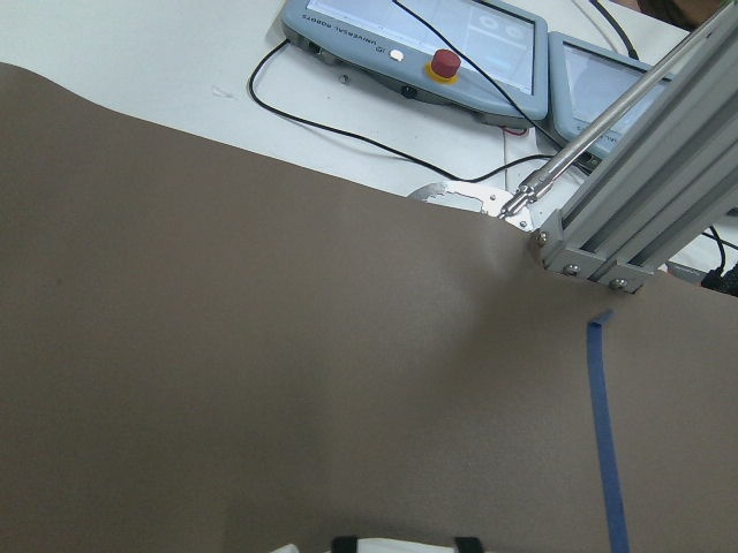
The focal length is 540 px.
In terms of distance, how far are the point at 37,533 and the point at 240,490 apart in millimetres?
71

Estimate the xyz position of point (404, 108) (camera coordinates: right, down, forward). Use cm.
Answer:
(3.6, -18.0, 56.3)

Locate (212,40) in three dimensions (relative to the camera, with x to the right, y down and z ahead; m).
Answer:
(-0.157, -0.240, 0.538)

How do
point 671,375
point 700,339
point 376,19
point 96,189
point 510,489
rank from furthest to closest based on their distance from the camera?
1. point 376,19
2. point 700,339
3. point 671,375
4. point 96,189
5. point 510,489

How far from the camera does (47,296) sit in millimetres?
238

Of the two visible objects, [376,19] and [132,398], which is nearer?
[132,398]

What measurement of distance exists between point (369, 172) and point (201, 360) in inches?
11.79

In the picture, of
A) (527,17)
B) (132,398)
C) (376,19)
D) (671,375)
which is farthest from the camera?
(527,17)

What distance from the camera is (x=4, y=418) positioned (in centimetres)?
20.6

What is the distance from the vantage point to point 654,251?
30.8 centimetres

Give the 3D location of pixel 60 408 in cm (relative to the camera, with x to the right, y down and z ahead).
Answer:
(-12.4, 5.2, 21.4)

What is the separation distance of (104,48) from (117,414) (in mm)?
405

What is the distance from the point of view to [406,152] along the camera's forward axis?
52.7 cm

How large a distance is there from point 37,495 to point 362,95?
465 millimetres

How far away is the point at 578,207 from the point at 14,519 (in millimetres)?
303

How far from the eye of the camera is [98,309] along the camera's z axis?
24.1 centimetres

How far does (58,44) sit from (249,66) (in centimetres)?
16.9

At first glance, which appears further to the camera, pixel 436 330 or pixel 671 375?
pixel 671 375

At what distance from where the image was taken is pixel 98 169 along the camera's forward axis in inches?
11.14

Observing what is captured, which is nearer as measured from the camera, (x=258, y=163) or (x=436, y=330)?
(x=436, y=330)

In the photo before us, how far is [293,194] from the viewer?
1.022ft

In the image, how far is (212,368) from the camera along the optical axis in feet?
0.790

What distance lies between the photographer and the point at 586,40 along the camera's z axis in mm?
748
